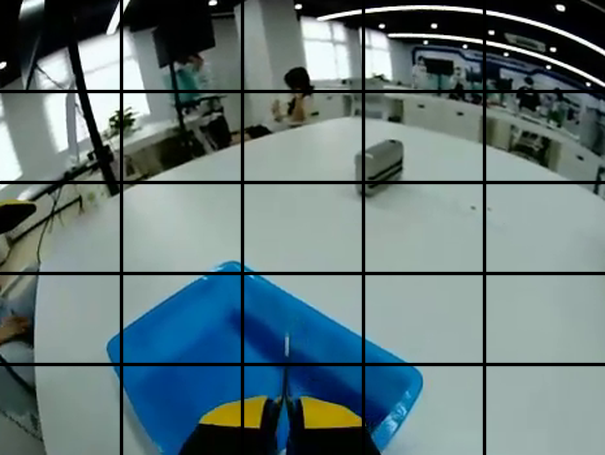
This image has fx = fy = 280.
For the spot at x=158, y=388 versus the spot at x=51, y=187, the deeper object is the spot at x=51, y=187.
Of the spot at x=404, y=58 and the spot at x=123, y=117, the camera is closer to the spot at x=123, y=117.
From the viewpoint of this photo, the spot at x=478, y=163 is 56.2 centimeters away.
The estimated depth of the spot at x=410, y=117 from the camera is 237.7 centimeters.
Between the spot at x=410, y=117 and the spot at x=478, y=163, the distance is 212.8 centimeters.
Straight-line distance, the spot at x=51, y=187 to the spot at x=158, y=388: 65.7 centimeters.
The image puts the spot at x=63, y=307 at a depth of 24.4 centimeters.
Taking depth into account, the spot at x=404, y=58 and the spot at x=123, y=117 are 695.6 centimeters apart.
